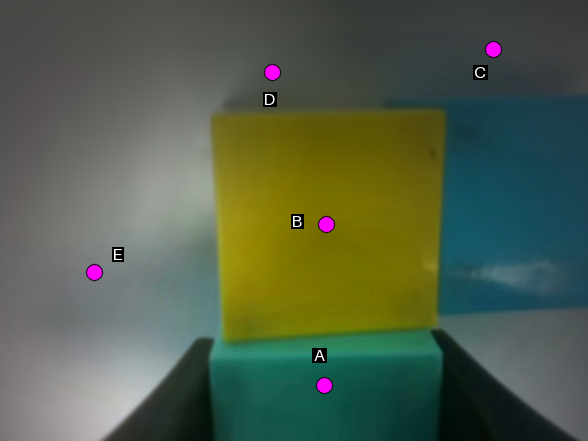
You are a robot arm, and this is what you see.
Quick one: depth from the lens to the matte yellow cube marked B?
11 centimeters
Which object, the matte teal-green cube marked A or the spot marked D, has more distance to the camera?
the spot marked D
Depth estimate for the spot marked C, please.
14 centimeters
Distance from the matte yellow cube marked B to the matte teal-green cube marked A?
3 centimeters
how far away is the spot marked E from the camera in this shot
14 centimeters
